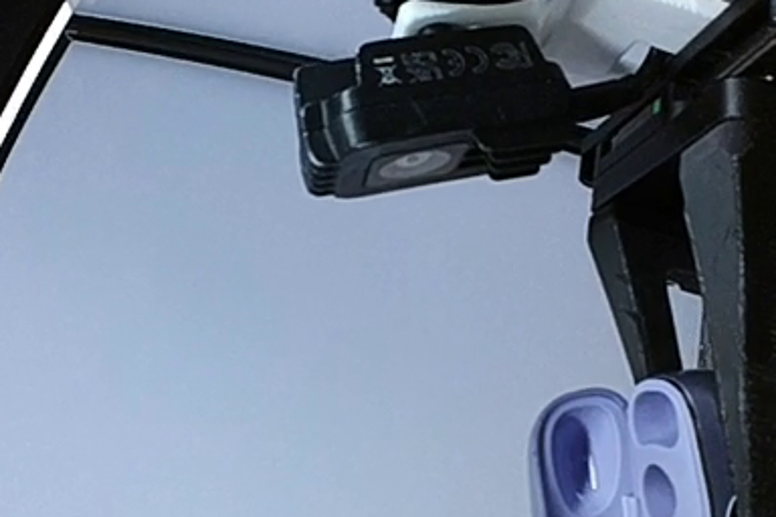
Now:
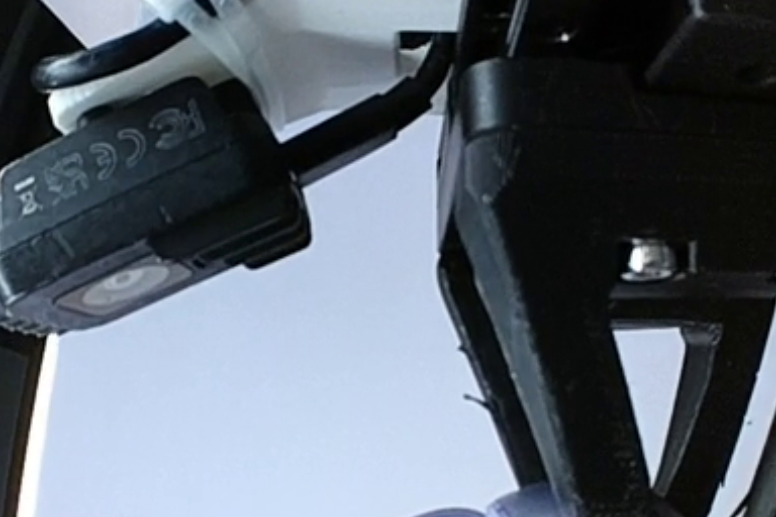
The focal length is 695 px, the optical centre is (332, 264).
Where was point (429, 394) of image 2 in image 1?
[321, 394]
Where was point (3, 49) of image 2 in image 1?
out of view
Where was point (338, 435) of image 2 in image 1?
[225, 417]
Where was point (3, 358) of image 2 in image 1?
out of view
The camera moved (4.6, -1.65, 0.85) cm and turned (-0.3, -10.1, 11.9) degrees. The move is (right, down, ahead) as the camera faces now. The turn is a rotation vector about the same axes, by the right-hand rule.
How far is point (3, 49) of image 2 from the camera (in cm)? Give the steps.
In image 1: out of view, so can't triangulate
Depth by eye ~ 266.0 cm
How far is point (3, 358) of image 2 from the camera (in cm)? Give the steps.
In image 1: out of view, so can't triangulate
Depth by eye ~ 250.0 cm
